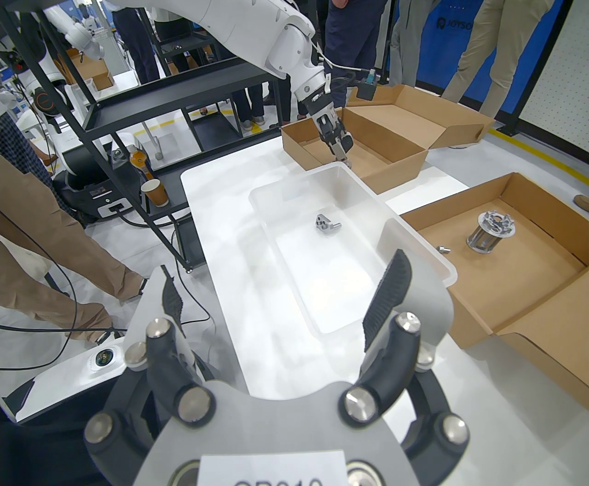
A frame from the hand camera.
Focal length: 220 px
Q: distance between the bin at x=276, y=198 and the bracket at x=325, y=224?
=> 0.115 meters
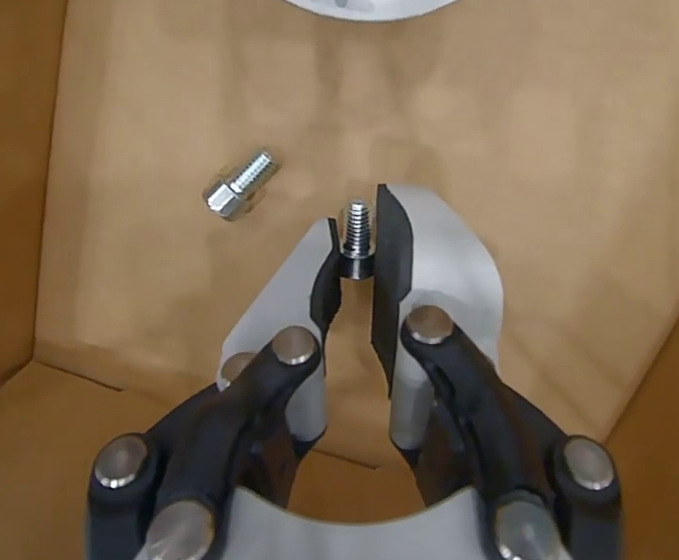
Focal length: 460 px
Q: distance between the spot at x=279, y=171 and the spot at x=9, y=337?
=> 0.103 meters
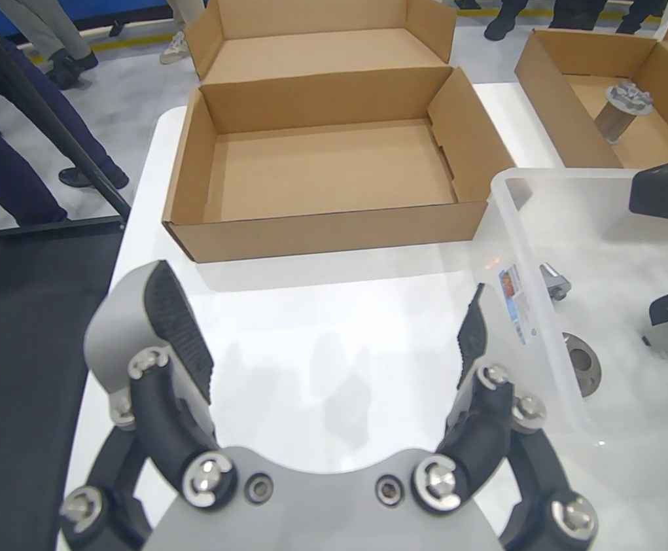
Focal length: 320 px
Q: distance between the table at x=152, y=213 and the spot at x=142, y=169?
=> 0.999 meters
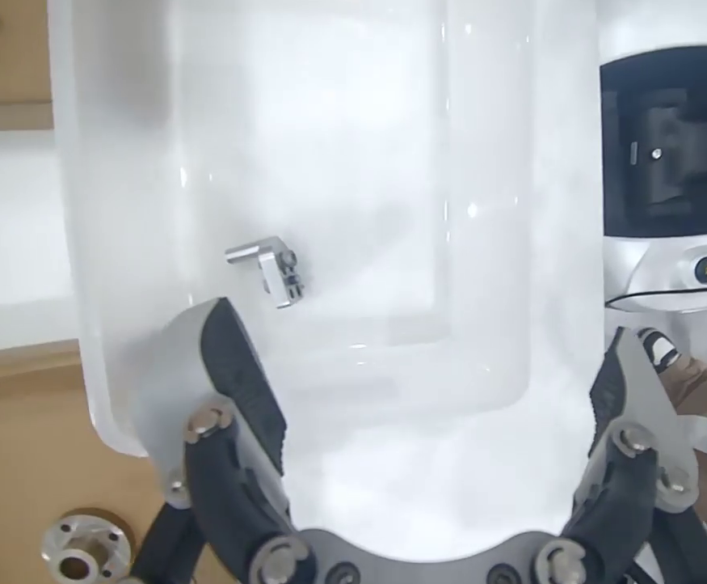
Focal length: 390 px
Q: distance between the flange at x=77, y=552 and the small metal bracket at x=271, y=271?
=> 0.227 meters
